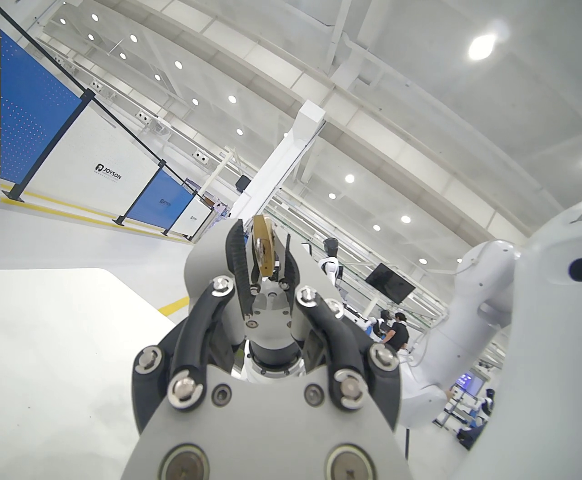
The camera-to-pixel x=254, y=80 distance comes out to 556cm.
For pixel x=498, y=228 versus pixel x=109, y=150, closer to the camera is pixel x=109, y=150.
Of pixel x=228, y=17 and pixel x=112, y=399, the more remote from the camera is pixel x=228, y=17.
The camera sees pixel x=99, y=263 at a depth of 190cm.
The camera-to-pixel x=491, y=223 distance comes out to 490cm.
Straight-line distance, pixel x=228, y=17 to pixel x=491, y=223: 845cm.
